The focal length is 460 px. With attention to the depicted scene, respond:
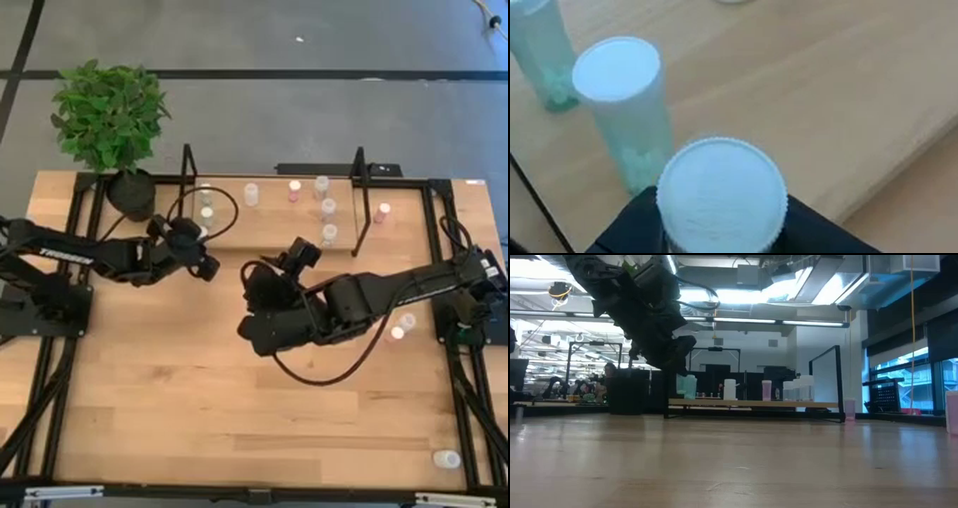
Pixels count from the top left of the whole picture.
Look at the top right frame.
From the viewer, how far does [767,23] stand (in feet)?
0.755

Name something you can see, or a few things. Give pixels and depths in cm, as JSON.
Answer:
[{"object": "white cap", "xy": [716, 203], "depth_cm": 9.3}]

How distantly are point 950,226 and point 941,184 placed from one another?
0.070 feet

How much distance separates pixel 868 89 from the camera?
20.2 cm

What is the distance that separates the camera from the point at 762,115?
196 mm

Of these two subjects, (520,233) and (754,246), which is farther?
(520,233)

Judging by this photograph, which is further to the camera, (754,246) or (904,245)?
(904,245)

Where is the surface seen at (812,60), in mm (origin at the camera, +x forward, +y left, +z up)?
(214, -35, 30)

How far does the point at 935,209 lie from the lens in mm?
218

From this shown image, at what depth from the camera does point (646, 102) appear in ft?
0.446

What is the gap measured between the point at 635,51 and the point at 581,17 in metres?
0.119

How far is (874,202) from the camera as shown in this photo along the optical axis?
220 mm

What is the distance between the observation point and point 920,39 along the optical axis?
0.220 metres

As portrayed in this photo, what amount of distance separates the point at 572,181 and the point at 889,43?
15.3cm

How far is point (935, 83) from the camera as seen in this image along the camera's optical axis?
20.4cm

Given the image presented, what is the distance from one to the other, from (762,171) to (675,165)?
19 millimetres

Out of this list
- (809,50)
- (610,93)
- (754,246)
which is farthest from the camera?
(809,50)

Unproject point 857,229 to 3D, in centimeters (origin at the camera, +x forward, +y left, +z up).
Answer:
(21.2, -5.5, -4.6)
